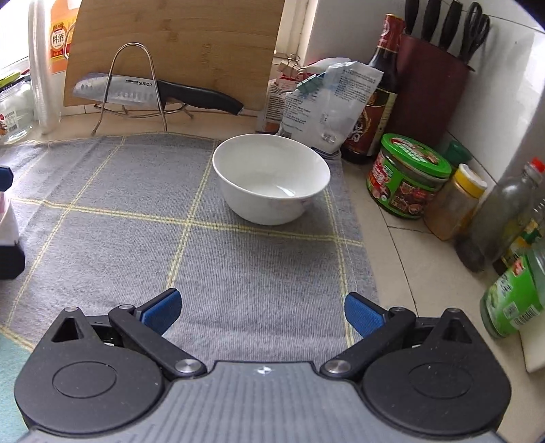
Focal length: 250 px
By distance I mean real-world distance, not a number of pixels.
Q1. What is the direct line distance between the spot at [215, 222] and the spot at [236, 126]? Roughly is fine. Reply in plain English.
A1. Somewhere around 23 centimetres.

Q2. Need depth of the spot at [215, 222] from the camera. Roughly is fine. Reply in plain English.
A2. About 24 centimetres.

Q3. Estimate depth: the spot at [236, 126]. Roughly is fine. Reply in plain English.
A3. 40 centimetres, roughly.

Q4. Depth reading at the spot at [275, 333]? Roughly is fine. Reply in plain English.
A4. Roughly 18 centimetres.

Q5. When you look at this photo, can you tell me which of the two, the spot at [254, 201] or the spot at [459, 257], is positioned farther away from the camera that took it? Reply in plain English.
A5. The spot at [459, 257] is deeper.

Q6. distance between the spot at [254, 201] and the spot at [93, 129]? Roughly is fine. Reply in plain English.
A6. That's roughly 37 centimetres.

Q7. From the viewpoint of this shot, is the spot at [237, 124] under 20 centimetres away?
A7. No

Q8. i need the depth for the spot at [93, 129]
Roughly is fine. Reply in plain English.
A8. It's 35 centimetres away.

